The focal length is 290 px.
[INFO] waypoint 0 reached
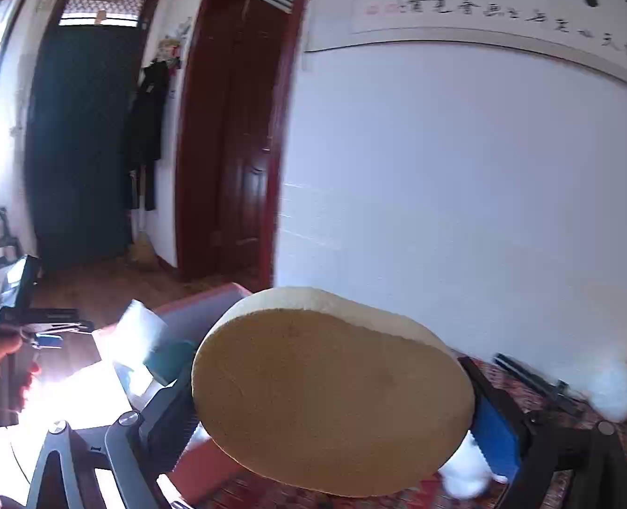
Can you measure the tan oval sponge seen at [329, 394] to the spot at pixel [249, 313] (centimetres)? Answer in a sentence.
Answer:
Measured in 3D, the distance from the tan oval sponge seen at [329, 394] to the spot at pixel [249, 313] is 3.4 cm.
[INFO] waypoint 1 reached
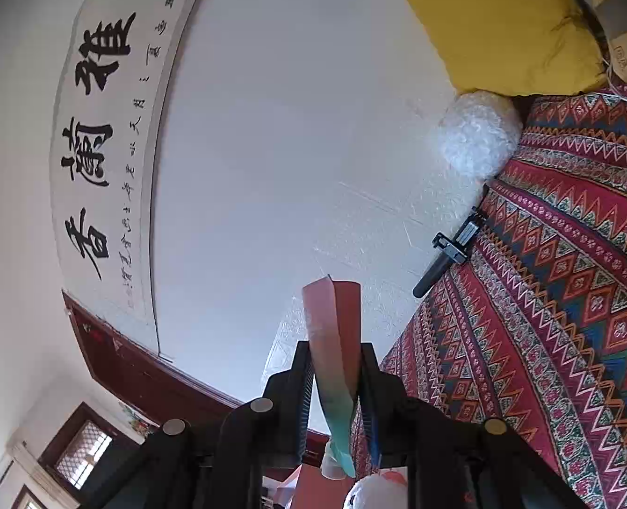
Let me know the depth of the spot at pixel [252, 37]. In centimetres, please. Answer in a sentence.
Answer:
Looking through the camera, the spot at pixel [252, 37] is about 56.5 cm away.
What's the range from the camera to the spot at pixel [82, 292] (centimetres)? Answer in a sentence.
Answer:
By my estimate, the spot at pixel [82, 292] is 115.0 cm from the camera.
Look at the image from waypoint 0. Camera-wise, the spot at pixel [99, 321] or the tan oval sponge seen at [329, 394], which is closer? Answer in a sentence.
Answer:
Comparing how far the spot at pixel [99, 321] and the tan oval sponge seen at [329, 394] are from the camera, the nearer is the tan oval sponge seen at [329, 394].
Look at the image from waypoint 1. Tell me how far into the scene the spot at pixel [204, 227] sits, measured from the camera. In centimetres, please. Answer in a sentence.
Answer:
In camera coordinates, the spot at pixel [204, 227] has a depth of 81.9 cm.
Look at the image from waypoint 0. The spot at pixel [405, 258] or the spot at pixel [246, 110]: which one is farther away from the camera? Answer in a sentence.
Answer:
Of the two, the spot at pixel [405, 258] and the spot at pixel [246, 110], the farther is the spot at pixel [246, 110].
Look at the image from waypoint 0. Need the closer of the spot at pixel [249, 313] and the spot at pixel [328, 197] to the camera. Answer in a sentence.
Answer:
Comparing the spot at pixel [249, 313] with the spot at pixel [328, 197], the nearer to the camera is the spot at pixel [249, 313].
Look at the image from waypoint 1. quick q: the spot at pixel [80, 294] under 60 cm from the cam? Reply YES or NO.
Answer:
NO
